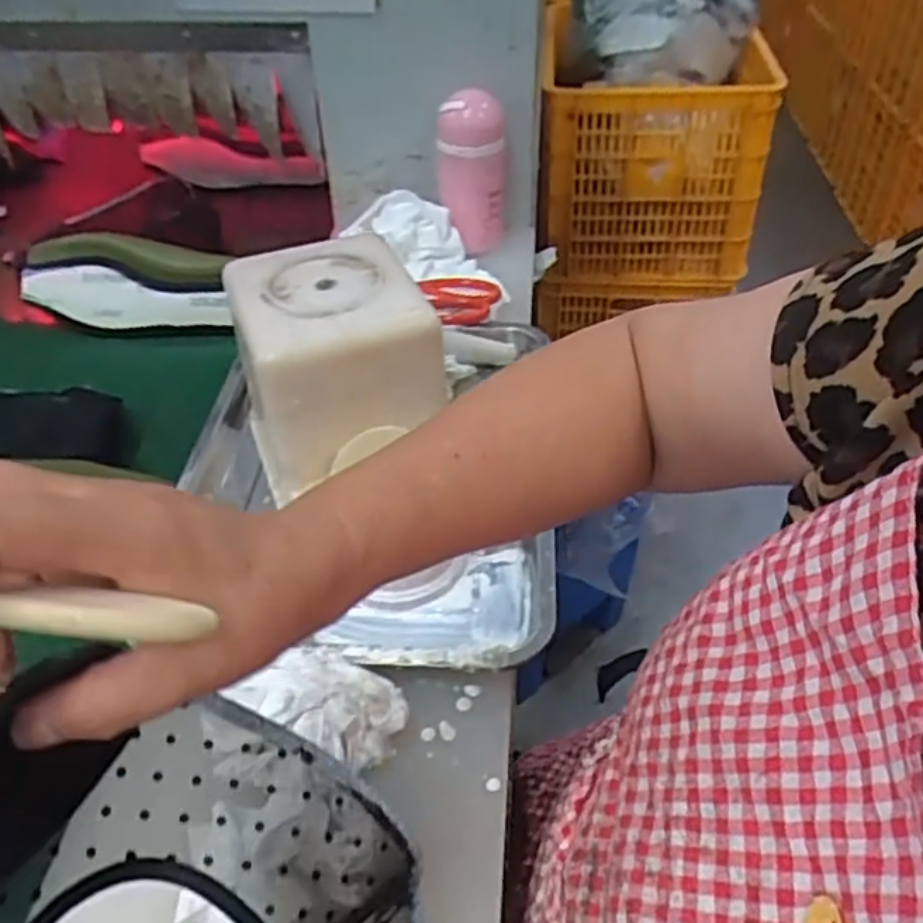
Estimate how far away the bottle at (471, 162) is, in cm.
89.2
